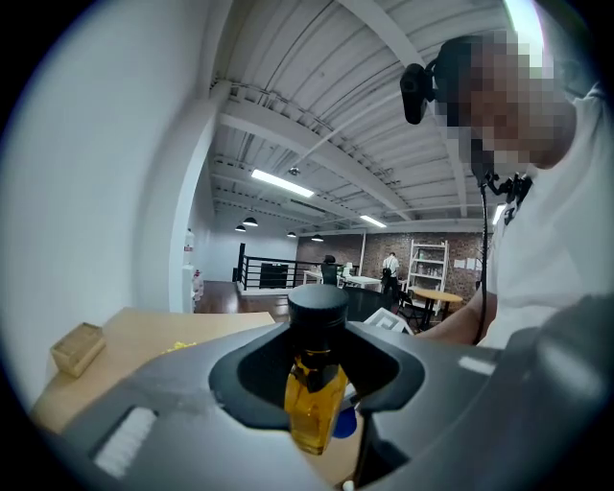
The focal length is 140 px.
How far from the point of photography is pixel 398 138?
1.575m

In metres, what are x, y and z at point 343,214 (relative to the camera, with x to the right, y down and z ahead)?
(1.143, -1.111, 4.729)

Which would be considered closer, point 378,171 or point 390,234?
point 378,171

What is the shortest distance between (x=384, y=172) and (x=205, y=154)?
2899mm

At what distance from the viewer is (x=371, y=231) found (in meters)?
5.267

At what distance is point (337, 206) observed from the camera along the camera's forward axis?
4.551m

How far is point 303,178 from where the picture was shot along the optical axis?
3218mm

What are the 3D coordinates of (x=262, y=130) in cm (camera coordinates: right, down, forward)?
(-58.2, -142.9, 144.4)

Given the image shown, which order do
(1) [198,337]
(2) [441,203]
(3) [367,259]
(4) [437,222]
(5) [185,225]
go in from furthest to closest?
(3) [367,259], (4) [437,222], (2) [441,203], (5) [185,225], (1) [198,337]

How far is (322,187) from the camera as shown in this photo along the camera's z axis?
357.8cm

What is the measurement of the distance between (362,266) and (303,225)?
2.742 meters

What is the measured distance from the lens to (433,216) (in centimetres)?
357.1

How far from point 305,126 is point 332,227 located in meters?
4.524

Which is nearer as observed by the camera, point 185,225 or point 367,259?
point 185,225

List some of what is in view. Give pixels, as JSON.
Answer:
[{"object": "bottle", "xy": [314, 402]}, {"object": "black cap", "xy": [318, 308]}]

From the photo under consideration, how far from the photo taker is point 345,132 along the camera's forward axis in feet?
5.636

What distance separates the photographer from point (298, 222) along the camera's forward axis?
5481 millimetres

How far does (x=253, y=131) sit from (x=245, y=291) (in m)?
3.292
